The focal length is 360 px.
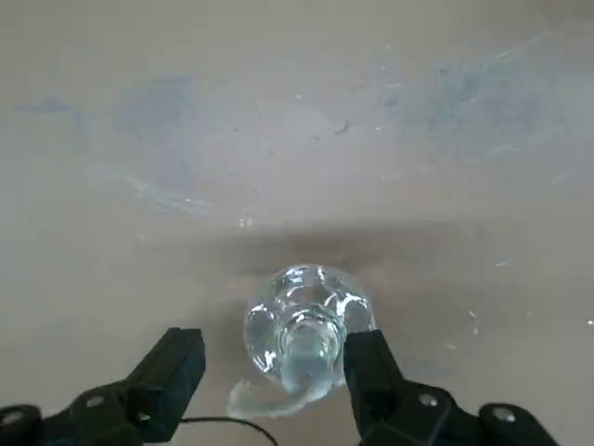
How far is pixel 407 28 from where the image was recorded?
0.239 m

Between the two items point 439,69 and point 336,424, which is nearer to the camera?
point 439,69

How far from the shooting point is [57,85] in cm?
24.5

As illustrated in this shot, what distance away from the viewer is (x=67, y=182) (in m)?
0.250

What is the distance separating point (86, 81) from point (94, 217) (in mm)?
94

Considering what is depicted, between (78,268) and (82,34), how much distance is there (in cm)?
16.1

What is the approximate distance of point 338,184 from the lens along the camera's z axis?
24.8 centimetres

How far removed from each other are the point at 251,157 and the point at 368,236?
3.84 inches

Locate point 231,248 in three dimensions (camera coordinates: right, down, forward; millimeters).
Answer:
(-48, 15, 253)

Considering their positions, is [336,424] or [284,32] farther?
[336,424]

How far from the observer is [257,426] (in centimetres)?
26.3

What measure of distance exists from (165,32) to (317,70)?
0.106 m

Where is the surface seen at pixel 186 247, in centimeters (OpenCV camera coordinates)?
(-8.0, 1.5, 25.3)

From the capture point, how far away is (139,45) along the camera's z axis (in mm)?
242

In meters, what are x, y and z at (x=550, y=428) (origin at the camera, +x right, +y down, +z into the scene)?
(0.181, 0.146, 0.258)

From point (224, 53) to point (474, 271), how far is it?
229 millimetres

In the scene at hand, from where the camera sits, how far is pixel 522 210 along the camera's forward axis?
0.810 ft

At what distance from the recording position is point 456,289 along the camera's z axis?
0.252m

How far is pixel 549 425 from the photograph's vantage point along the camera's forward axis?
0.257 metres

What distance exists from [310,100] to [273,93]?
0.085 ft
